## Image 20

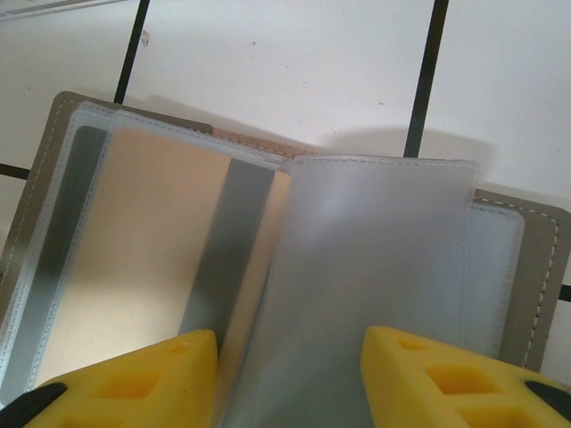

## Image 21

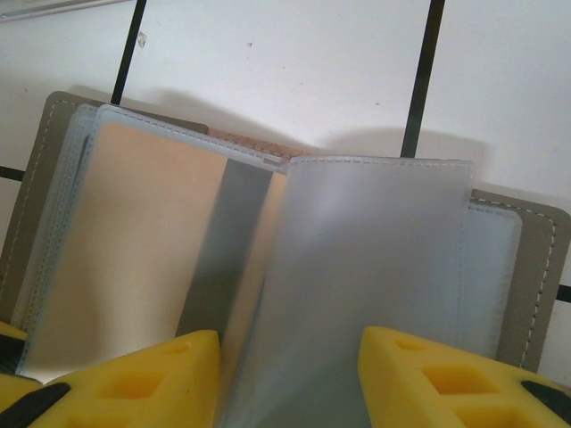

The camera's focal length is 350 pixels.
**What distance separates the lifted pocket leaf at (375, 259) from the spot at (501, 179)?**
4 centimetres

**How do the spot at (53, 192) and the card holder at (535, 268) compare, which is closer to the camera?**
the card holder at (535, 268)

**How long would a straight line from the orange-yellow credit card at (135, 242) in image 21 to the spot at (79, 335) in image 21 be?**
3 centimetres

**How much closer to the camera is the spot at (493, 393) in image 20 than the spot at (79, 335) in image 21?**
4 centimetres

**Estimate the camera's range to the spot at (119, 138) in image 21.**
11 centimetres

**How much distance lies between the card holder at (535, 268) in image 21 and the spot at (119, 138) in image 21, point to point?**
12 centimetres

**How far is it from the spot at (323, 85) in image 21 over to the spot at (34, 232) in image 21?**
10 centimetres

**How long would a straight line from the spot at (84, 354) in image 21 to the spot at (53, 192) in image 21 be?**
5 centimetres

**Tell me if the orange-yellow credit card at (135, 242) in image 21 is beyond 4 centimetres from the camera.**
yes

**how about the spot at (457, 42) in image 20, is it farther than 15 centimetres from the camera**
no

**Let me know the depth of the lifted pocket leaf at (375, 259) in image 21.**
9 centimetres

